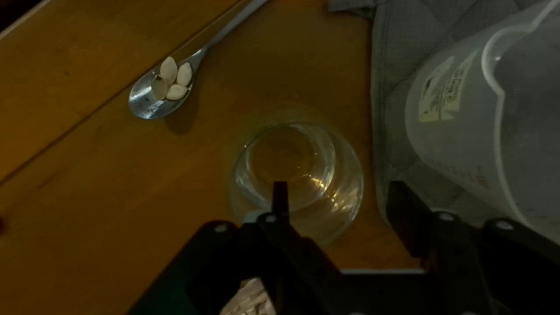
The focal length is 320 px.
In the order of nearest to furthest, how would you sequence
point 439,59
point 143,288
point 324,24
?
point 439,59 < point 324,24 < point 143,288

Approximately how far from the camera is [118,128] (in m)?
0.257

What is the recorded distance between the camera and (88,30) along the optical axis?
24.2 cm

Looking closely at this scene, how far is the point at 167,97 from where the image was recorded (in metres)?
0.247

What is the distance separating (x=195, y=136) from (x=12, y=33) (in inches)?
5.95

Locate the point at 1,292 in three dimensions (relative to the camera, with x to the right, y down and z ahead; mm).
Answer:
(-238, 112, 273)

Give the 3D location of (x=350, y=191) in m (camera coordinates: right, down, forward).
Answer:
(0.058, 0.027, 0.274)

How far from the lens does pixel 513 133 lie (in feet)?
0.881

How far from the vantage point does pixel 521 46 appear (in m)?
0.234

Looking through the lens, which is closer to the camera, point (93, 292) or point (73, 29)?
point (73, 29)

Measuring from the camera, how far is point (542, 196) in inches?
11.11

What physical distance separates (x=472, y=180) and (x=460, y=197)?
4.48 inches

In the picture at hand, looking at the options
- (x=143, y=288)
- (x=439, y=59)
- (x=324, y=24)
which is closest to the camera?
(x=439, y=59)

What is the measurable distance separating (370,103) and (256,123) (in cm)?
9.6

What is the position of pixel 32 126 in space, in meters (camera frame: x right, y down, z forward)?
(-0.196, -0.026, 0.252)

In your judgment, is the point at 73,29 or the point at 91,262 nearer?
the point at 73,29

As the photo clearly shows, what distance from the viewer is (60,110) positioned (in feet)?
0.824

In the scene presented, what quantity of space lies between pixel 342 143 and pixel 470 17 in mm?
142

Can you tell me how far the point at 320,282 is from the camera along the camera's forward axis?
0.273 feet

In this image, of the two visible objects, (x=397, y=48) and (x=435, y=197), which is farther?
(x=435, y=197)

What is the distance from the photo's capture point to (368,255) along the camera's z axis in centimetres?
29.4

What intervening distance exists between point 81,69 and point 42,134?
61mm

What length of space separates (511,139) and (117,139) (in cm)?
32.4
